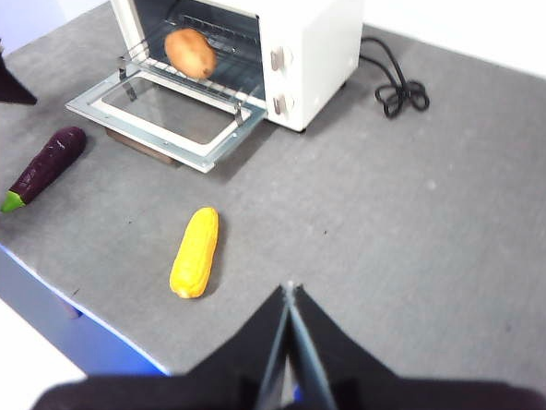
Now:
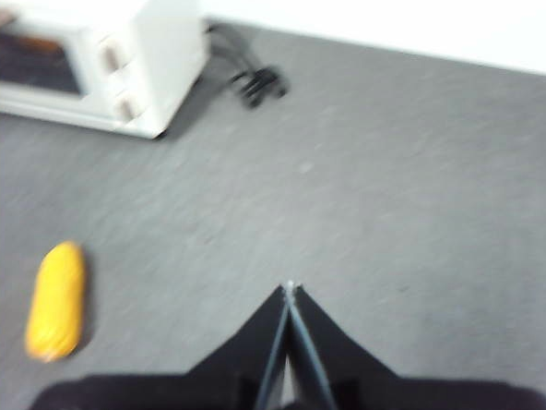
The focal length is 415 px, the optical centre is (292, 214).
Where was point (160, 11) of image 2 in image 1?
[331, 20]
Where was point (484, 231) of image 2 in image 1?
out of view
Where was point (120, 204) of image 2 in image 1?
[257, 184]
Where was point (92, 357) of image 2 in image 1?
[214, 305]
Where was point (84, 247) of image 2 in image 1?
[222, 214]
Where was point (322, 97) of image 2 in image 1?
[464, 118]
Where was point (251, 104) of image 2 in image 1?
[391, 114]
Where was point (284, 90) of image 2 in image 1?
[425, 105]
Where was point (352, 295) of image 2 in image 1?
[453, 318]
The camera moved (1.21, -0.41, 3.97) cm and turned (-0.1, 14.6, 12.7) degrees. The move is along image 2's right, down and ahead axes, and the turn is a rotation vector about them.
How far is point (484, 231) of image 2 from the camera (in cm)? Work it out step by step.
Same point in image 1: out of view, so can't triangulate
Estimated depth: about 56.1 cm
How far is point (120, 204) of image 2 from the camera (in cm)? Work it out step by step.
Same point in image 1: (257, 184)
Lens distortion: small
Without the rotation = (257, 184) rotated by (0.1, -14.6, -12.7) degrees = (140, 203)
Shift in x = 140 - 120 = 20 px
Pixels from centre = 140 - 292 = -152 px
Depth = (focal length * move right - pixels from centre * move ahead) / shift = (415 * 1.21 - (-152) * 3.97) / 20 = (502.15 - (-603.44)) / 20 = 1105.59 / 20 = 55.3 cm
